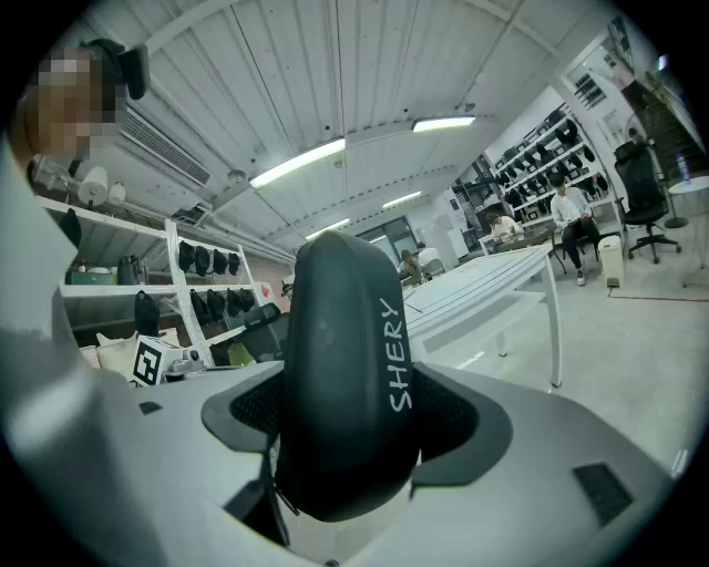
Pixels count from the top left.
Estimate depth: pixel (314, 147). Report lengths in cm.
154.4 centimeters
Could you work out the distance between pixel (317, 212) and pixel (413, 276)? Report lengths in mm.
2712 millimeters
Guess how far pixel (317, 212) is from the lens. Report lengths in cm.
383.7 centimeters
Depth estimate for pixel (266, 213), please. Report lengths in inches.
113.5 inches
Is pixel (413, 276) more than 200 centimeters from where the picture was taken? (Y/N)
Y
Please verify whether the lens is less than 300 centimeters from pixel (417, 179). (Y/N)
N
